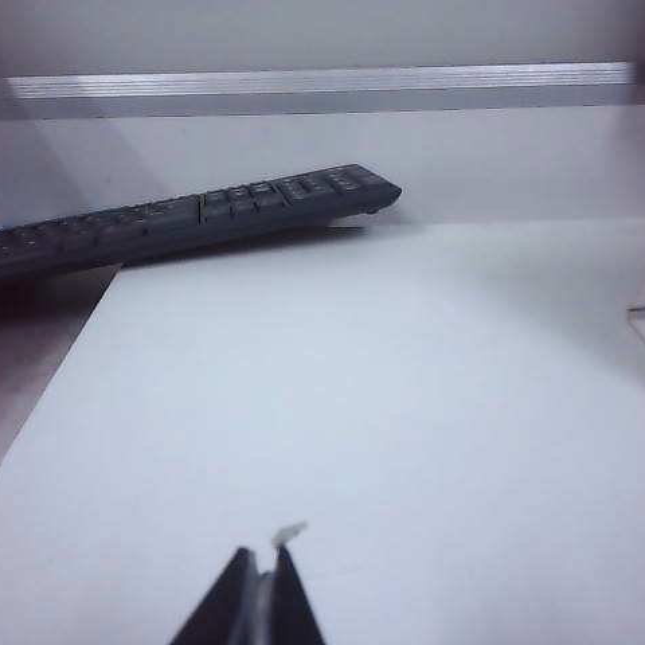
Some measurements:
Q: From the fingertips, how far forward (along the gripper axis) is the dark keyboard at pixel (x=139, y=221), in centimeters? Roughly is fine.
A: 37
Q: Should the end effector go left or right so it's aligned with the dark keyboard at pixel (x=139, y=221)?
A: left
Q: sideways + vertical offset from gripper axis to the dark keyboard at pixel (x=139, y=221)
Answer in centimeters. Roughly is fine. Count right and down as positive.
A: -13, 7
